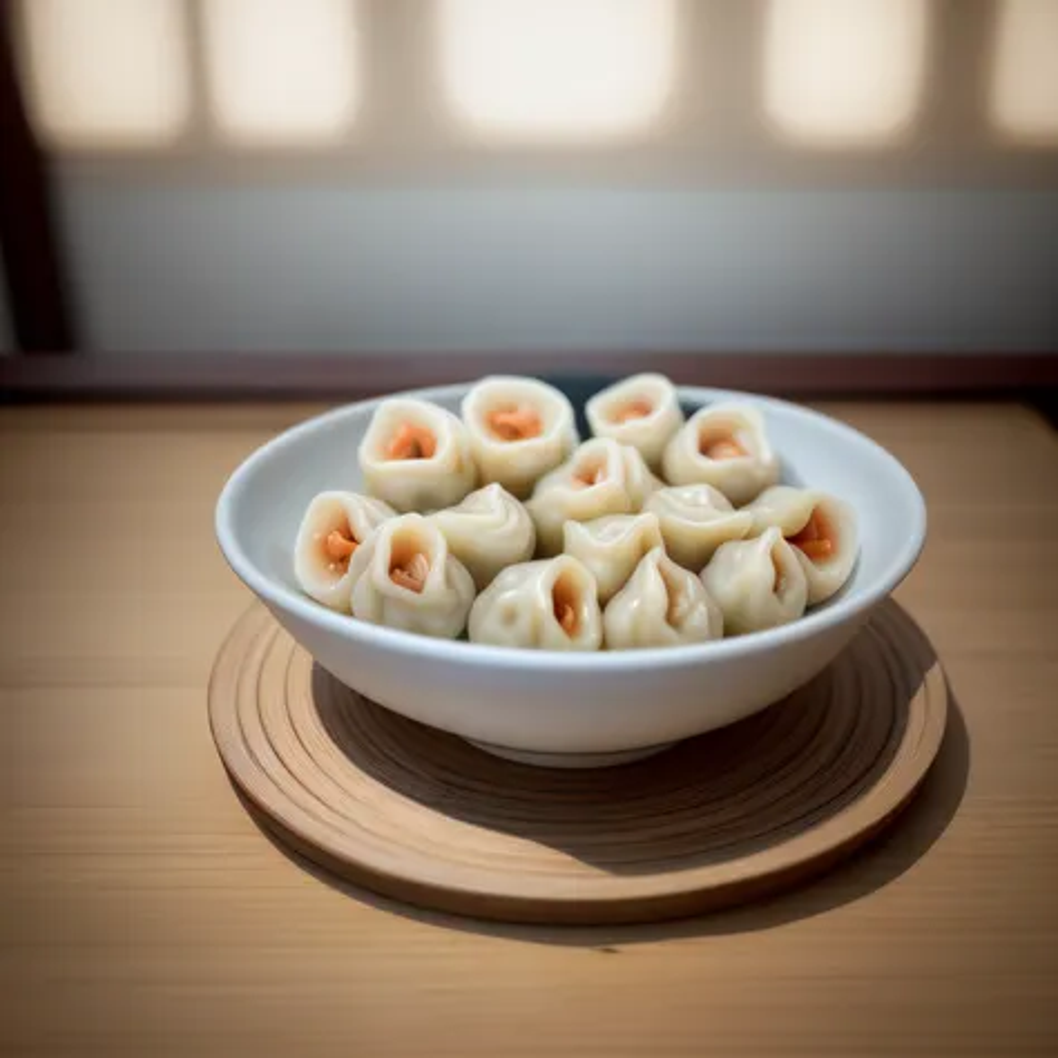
Q: Could you estimate how far the round wooden trivet at pixel (579, 818) is from the camera? [inches] Just the number.
A: 22
Q: Judge whether the bowl rim at pixel (570, 657) lies more than 10 inches away from the camera. (yes/no)
A: yes
Q: What is the depth value of the white ceramic bowl at pixel (572, 681)? [inches] Just the number.
A: 21
Q: How far off is the pile of dumplings at pixel (572, 523) from whoever took this picture? [inches] Just the number.
A: 24
Q: From this vantage point, how far off is the pleated dumpling wrapper at pixel (541, 608)? [inches] Just the number.
A: 22
Q: Estimate the camera's range to the spot at (797, 811). [inches] Just the number.
A: 22
Q: Range to the spot at (719, 809)? [inches] Just the number.
A: 22
Q: Depth to the spot at (525, 675), please. [inches] Just the number.
A: 21
